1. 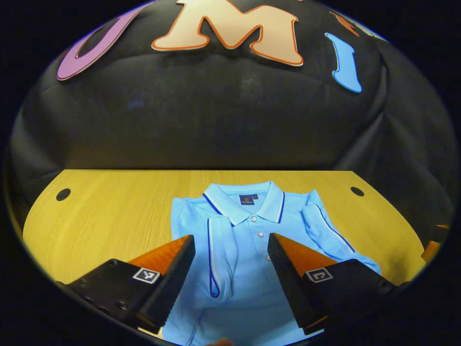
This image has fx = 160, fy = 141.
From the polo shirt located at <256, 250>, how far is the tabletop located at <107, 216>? 10.1 in.
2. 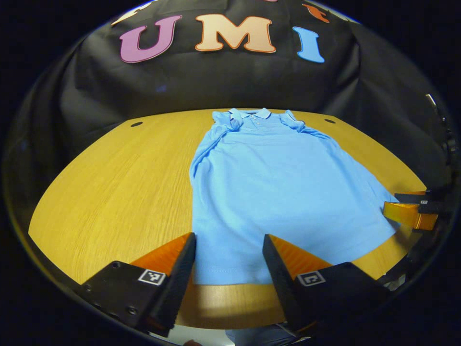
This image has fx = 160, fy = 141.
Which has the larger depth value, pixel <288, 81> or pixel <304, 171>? Pixel <288, 81>.
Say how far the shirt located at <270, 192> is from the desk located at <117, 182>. 10.5 in.
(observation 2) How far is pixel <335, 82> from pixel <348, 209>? 30.6 in.
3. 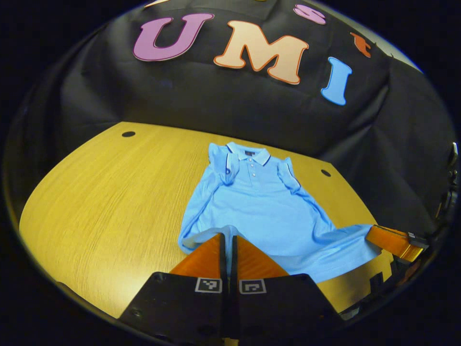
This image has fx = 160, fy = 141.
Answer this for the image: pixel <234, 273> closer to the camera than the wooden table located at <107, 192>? Yes.
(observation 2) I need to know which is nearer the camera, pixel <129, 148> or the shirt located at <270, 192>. The shirt located at <270, 192>.
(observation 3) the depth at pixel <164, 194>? 11.7 in.
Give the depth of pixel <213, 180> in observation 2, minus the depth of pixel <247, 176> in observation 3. -7.2 in.
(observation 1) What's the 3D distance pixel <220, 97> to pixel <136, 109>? 7.1 in.
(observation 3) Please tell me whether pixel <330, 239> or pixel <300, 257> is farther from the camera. Pixel <330, 239>.
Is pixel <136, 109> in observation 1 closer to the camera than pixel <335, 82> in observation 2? Yes.
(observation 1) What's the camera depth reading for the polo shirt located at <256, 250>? 7.1 in.
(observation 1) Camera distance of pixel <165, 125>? 11.5 in.
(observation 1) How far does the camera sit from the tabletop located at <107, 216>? 7.7 in.
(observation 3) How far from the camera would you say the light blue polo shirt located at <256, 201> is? 13.1 in.
